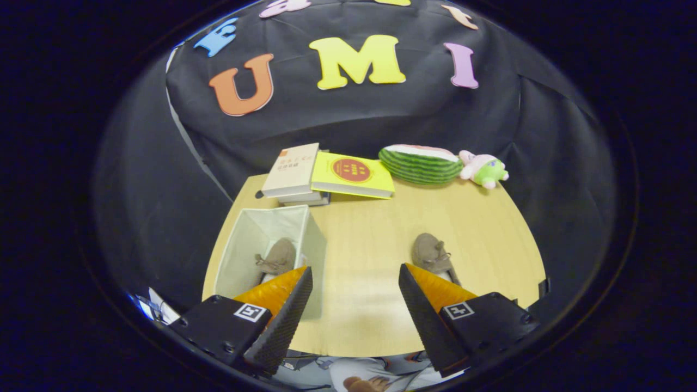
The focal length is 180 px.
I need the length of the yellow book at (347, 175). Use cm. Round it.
26 cm.
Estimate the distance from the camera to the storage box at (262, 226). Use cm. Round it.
44 cm.
